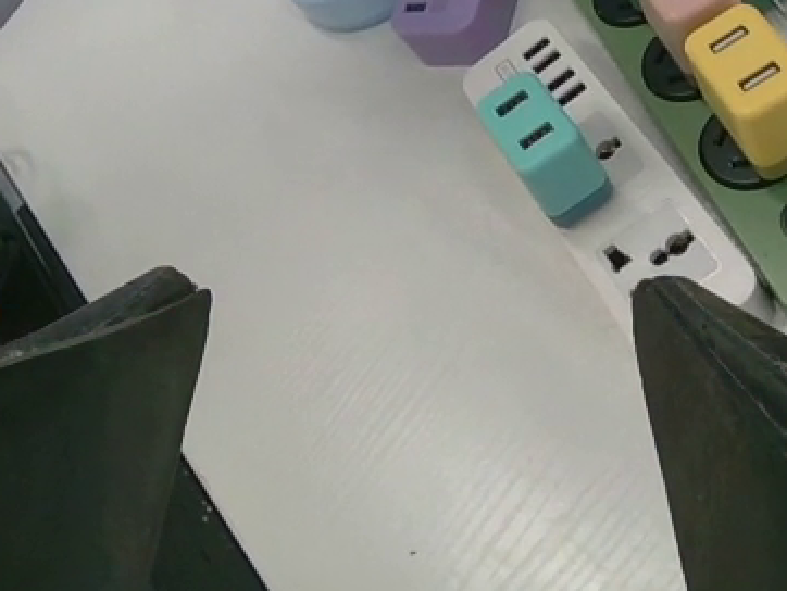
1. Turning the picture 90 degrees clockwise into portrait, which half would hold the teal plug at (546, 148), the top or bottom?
Bottom
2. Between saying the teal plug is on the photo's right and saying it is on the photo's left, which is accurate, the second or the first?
The first
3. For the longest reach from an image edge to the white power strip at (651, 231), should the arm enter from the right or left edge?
Left
